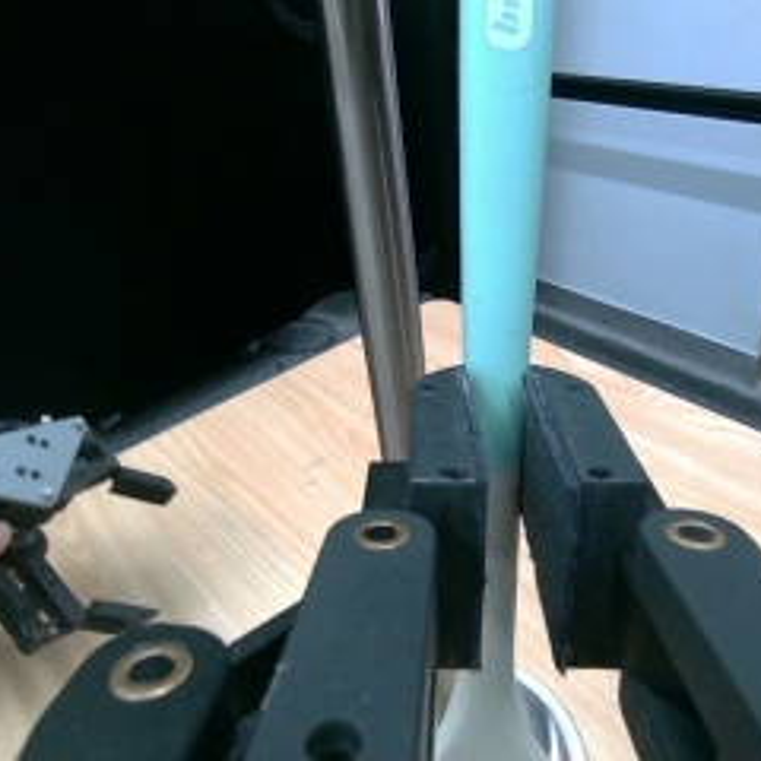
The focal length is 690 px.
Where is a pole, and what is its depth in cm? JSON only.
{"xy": [378, 207], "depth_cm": 18.7}
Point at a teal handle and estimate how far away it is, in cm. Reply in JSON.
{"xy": [502, 207], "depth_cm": 8.7}
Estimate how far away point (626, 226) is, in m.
1.68
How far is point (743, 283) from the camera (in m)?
1.52
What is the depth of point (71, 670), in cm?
44.1
